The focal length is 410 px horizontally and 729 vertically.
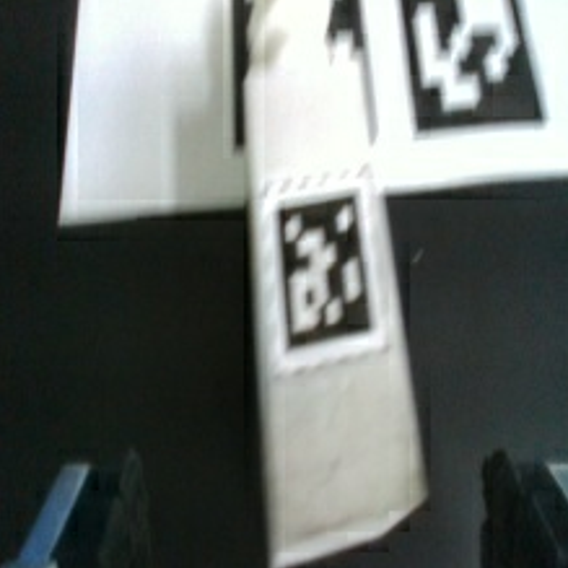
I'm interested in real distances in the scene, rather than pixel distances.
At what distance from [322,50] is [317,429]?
6.0 centimetres

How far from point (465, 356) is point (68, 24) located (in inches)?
5.47

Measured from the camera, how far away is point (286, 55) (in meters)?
0.107

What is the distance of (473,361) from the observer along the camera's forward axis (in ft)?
0.385

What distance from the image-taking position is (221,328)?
116mm

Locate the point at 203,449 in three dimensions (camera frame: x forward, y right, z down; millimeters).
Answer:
(108, -21, 25)

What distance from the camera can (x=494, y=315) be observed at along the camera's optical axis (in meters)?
0.121

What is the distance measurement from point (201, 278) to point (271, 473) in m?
0.050

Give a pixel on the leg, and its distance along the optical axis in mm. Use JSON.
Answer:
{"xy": [328, 317], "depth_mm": 87}

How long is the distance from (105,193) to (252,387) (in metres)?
0.056

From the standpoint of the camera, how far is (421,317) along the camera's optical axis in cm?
12.0

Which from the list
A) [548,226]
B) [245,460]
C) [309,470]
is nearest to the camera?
[309,470]

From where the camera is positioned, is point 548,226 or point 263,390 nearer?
point 263,390

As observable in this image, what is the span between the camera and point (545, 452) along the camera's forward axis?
0.113m

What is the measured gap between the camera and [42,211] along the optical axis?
0.121 metres

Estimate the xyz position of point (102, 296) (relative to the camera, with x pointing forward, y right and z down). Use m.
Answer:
(0.116, -0.051, 0.002)

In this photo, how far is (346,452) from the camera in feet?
0.265

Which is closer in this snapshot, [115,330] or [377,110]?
[115,330]
